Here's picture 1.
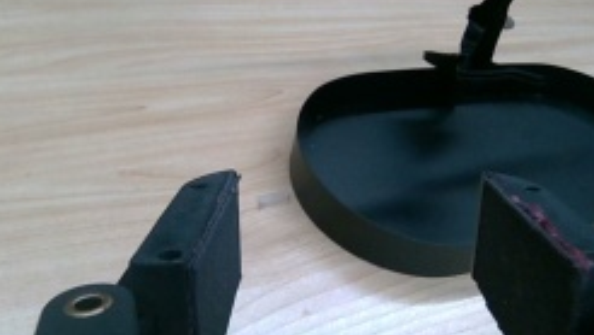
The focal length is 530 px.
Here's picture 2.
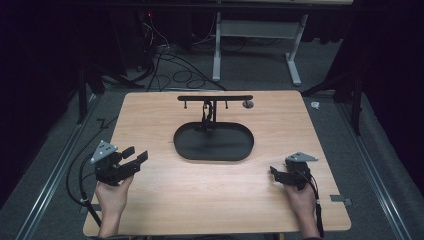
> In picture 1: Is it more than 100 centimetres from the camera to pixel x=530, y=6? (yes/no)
No
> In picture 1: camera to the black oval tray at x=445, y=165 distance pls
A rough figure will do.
36 centimetres
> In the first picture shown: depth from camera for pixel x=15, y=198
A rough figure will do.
28 centimetres
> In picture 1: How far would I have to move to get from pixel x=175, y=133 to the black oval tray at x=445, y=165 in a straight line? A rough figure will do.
18 centimetres
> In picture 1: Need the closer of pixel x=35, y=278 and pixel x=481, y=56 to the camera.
Pixel x=35, y=278
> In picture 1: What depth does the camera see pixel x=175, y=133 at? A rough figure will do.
34 centimetres
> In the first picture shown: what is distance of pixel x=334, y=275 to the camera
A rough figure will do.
28 centimetres
